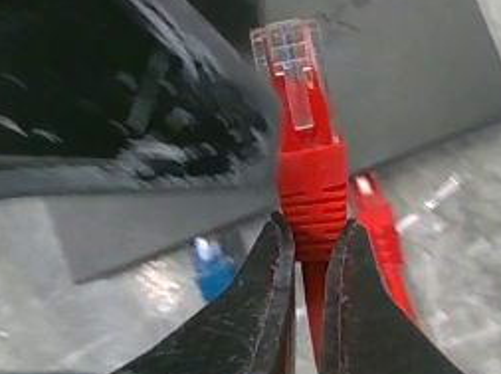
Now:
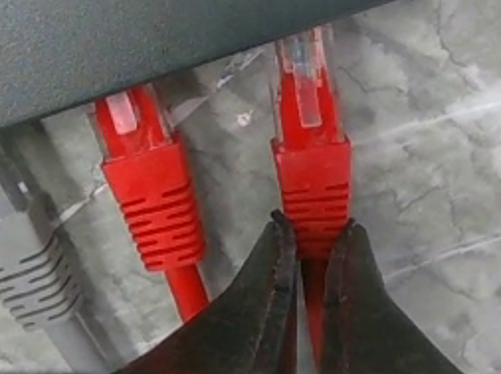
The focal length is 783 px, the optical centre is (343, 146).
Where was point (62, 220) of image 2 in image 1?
hidden
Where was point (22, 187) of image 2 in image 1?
hidden
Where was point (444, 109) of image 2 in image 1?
out of view
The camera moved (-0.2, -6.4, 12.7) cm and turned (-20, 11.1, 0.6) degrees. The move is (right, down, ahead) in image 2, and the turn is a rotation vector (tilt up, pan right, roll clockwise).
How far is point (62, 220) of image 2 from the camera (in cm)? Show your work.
Match in image 1: hidden, so can't triangulate
Depth ≈ 14.6 cm
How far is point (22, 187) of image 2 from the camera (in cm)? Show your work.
Match in image 1: hidden, so can't triangulate
Depth ≈ 13.3 cm
